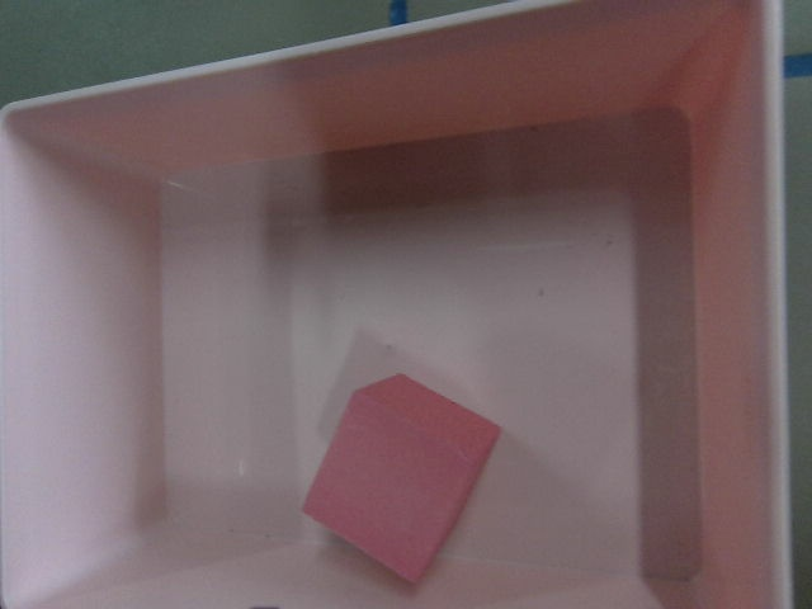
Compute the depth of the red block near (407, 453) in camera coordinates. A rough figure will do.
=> about 24 centimetres
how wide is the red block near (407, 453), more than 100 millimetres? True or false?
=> false
